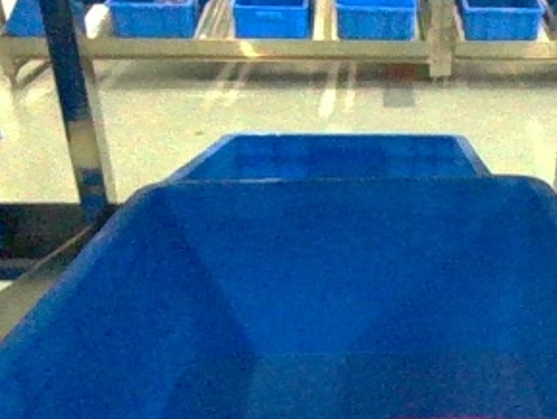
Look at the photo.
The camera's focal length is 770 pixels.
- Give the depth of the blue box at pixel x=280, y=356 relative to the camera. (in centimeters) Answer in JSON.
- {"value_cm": 70.0}
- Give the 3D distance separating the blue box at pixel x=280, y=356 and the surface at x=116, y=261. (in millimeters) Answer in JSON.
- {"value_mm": 209}
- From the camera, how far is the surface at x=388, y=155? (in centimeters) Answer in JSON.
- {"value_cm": 109.3}
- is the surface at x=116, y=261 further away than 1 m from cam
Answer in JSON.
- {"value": false}
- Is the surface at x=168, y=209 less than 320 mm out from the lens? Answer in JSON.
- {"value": false}
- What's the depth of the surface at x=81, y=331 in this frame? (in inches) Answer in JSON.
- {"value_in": 18.6}
